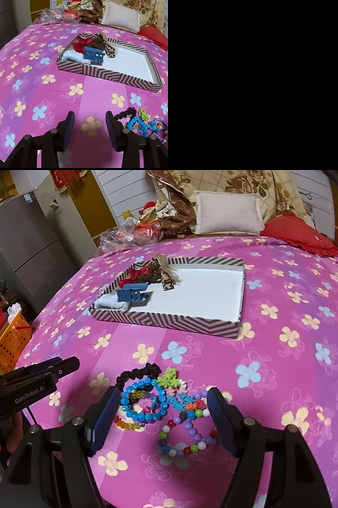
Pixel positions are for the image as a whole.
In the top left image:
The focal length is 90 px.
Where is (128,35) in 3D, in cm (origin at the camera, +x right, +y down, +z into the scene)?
(29.0, -33.4, 51.3)

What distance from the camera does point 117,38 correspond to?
425 mm

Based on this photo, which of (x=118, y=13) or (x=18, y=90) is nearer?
(x=18, y=90)

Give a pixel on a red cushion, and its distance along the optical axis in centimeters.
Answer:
[155, 37], 55.7 centimeters

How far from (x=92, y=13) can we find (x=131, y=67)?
2.481 feet

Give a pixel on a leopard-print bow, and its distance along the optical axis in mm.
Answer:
(105, 45), 333 mm

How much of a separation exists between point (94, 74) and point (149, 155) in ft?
0.744

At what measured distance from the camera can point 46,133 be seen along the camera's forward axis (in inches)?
2.87

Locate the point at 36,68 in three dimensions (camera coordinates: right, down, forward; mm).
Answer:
(-160, -52, 280)

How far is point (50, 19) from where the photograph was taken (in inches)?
25.47

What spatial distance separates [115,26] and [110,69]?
2.381 feet

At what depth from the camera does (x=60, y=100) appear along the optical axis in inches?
8.34

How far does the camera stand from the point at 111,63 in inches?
11.98

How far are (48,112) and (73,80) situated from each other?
0.358 ft

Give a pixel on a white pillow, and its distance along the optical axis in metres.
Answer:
(120, 17), 0.697 metres

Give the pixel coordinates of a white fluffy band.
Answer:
(74,56)

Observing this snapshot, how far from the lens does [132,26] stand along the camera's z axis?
0.697m

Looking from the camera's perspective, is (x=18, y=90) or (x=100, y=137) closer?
(x=100, y=137)

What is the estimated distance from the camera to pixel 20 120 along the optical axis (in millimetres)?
172

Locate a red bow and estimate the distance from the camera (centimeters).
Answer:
(81,43), 34.2 centimeters

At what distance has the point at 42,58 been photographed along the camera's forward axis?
314 millimetres

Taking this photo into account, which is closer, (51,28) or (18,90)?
(18,90)
